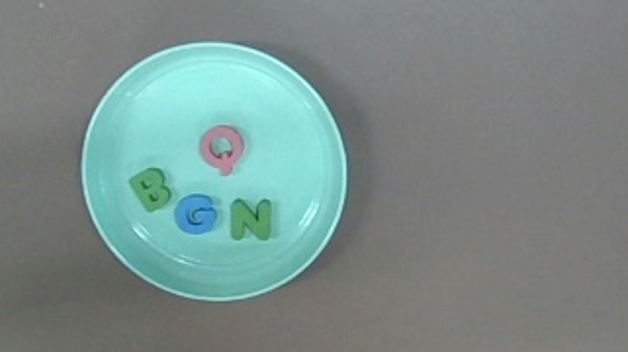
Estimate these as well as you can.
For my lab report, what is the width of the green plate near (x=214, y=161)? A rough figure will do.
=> Around 20cm, I'd say.
